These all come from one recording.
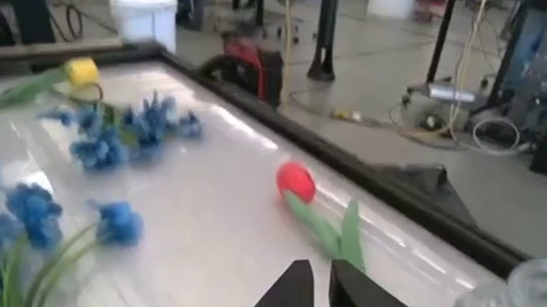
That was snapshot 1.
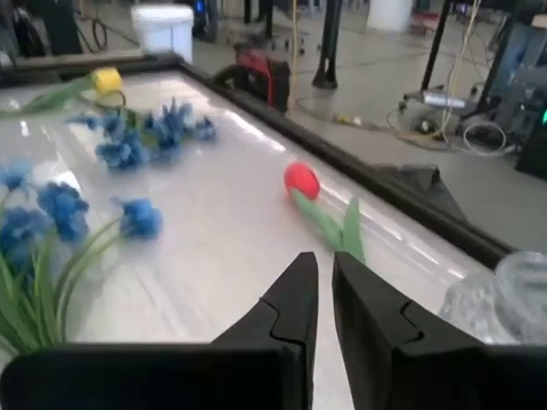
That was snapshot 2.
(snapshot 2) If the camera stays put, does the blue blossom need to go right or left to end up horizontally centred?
right
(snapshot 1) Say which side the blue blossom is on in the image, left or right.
left
